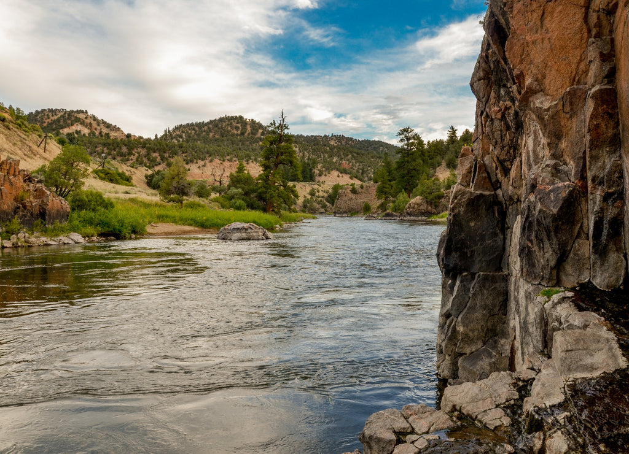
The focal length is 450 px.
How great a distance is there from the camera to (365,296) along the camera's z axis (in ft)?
44.1

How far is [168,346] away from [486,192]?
634 centimetres

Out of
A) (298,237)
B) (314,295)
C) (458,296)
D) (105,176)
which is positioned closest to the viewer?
(458,296)

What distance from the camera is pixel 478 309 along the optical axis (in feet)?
22.5

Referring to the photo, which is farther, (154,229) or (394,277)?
(154,229)

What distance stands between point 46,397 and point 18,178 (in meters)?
24.6

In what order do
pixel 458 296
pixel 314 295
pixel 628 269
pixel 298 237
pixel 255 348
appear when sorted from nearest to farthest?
pixel 628 269 < pixel 458 296 < pixel 255 348 < pixel 314 295 < pixel 298 237

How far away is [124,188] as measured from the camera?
58812mm

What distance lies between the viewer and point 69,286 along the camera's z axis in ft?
46.6

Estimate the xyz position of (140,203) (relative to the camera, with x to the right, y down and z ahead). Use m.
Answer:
(-17.40, -2.31, 45.34)

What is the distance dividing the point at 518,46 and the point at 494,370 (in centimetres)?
438

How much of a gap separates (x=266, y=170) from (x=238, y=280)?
1686 inches

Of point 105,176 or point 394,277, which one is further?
point 105,176

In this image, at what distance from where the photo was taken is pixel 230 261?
69.9 feet

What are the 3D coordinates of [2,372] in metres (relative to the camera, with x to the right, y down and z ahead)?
(-4.90, 2.28, 7.09)

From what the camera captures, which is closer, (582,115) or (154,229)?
(582,115)

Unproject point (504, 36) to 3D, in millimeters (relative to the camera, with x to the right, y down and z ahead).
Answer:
(2788, -2797, 6633)

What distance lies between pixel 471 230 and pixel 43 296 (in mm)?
11554

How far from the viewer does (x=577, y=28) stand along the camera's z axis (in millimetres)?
5254

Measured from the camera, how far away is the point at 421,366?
771 centimetres

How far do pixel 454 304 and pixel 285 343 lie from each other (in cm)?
348

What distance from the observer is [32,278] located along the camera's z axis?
50.3ft

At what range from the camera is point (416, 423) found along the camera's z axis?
4594mm
